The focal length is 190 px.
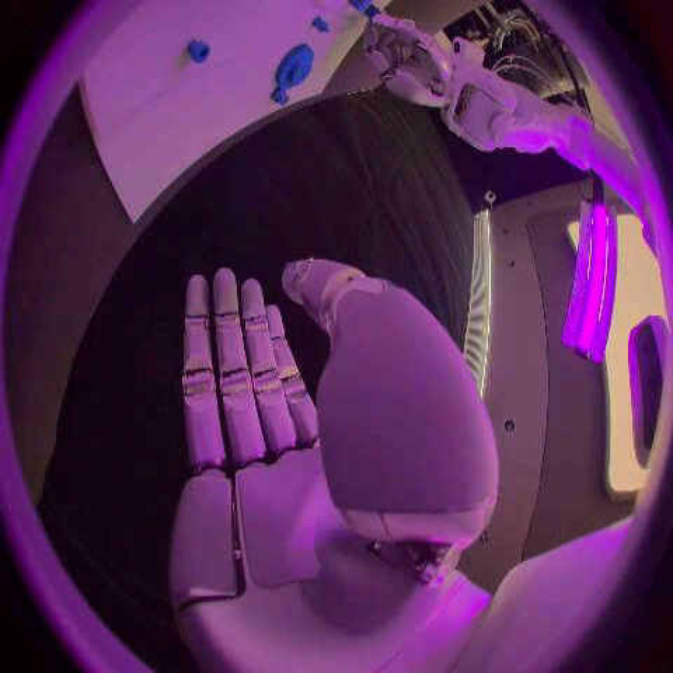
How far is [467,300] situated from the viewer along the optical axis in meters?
1.502

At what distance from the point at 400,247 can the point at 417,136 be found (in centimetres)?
103.1

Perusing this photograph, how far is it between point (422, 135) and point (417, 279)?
4.031 ft

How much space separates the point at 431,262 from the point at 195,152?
51.62 inches

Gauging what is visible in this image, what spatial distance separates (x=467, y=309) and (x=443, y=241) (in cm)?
61.4

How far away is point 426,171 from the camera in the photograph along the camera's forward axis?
1186 mm

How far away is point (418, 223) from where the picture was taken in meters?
1.071

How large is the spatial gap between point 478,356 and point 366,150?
1.556 meters

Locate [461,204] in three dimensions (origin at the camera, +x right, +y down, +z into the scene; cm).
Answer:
(142.7, -114.5, 157.7)

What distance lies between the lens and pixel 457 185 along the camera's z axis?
1.556 m

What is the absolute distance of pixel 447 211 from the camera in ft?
4.407

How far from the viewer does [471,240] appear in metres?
1.667

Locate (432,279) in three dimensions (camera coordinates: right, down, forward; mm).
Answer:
(683, -300, 1144)

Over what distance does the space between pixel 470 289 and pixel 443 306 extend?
68.2 centimetres

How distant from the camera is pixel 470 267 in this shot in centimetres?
159.1

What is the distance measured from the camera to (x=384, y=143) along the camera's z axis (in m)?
0.929

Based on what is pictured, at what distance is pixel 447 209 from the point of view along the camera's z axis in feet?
4.406

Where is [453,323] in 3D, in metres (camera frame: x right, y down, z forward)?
(0.976, -0.079, 1.320)
